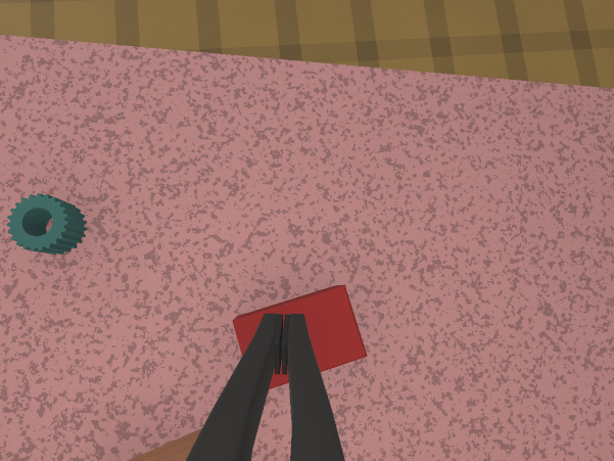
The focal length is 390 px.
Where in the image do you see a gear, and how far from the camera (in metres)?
[37,221], 0.189 metres

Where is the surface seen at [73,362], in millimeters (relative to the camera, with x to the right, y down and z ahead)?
(-114, 64, 189)

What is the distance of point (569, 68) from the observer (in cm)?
24.0

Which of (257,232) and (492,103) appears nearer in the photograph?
(257,232)

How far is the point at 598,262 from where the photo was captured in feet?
0.729

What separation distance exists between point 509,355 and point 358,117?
0.152 metres

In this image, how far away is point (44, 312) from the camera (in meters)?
0.191

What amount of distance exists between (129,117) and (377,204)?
0.141m

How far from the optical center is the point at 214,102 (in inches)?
8.46

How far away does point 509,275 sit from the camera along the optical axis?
0.216 metres

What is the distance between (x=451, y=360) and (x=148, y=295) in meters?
0.159

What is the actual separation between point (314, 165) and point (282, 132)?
25 mm

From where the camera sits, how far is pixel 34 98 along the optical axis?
8.11 inches

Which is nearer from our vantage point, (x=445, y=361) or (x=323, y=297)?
(x=323, y=297)

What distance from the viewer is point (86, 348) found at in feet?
0.626

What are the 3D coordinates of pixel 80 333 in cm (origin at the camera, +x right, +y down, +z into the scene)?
(-11.1, 5.1, 19.2)

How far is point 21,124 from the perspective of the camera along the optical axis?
0.203 metres

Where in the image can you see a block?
[323,328]
